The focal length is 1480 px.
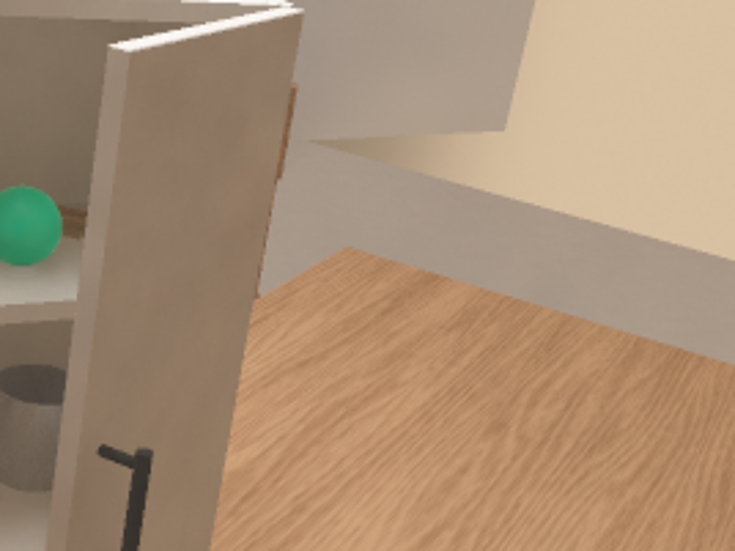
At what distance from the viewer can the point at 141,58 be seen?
0.810 m

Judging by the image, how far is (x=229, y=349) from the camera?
1056 mm

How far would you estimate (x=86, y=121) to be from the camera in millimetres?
1170

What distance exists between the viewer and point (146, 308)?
90.8 centimetres
